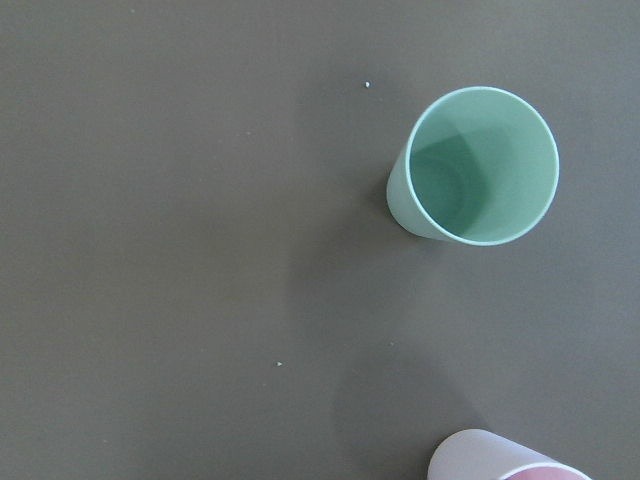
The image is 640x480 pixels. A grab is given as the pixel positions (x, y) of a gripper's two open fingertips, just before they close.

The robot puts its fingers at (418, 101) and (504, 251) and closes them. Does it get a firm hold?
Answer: Yes

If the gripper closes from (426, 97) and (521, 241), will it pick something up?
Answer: Yes

